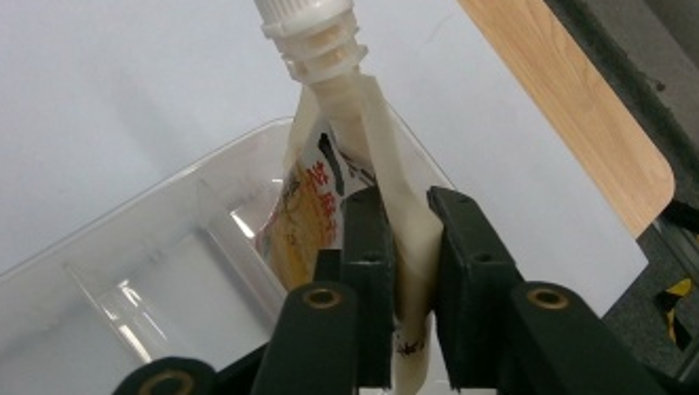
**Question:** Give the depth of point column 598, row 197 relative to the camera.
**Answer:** 29.3 centimetres

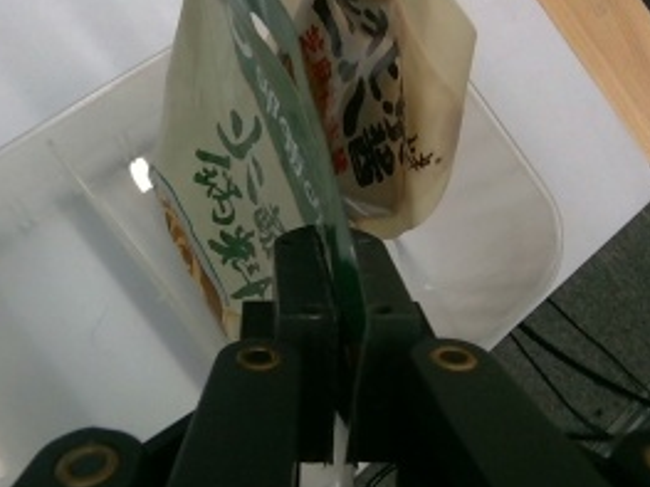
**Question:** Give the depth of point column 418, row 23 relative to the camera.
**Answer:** 10.1 centimetres

